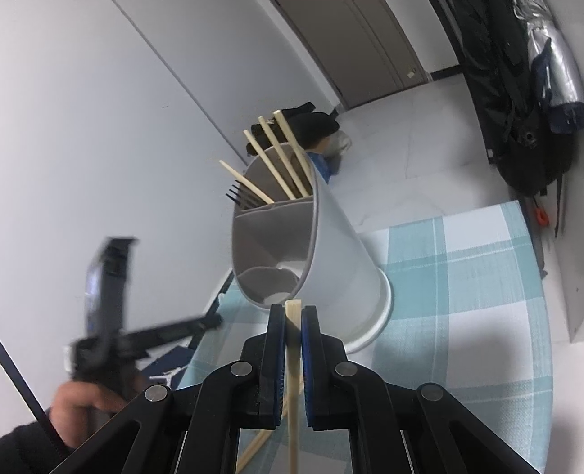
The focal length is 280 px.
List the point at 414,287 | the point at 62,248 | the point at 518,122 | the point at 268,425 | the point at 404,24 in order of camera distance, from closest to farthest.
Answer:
the point at 268,425, the point at 414,287, the point at 518,122, the point at 62,248, the point at 404,24

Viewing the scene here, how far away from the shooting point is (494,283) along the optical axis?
20.4 cm

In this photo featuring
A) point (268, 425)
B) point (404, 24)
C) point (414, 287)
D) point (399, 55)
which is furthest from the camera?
point (399, 55)

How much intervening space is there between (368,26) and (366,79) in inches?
20.28

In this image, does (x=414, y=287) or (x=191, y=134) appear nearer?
(x=414, y=287)

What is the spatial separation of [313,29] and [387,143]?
4.625ft

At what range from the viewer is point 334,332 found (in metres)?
0.229

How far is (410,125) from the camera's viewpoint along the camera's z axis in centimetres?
149.7

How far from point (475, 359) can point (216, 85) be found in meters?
1.626

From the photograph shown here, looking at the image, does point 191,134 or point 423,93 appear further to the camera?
point 423,93

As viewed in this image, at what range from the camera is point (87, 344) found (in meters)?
0.157

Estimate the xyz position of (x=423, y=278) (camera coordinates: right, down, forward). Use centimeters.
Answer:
(13.6, 4.2, 26.3)

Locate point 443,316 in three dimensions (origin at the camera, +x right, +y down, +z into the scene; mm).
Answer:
(138, 73, 220)

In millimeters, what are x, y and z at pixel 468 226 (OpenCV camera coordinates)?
(198, -13, 266)

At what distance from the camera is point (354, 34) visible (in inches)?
73.25

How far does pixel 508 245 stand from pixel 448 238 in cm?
7.2

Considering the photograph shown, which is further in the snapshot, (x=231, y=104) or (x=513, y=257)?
(x=231, y=104)

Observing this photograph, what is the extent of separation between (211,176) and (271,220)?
44.14 inches

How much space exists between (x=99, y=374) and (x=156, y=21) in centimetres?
169.9

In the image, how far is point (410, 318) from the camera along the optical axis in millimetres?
241

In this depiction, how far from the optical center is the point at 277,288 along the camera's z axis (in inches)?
9.00

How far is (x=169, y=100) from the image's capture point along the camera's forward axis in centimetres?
111.8

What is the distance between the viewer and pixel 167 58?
1.117 m
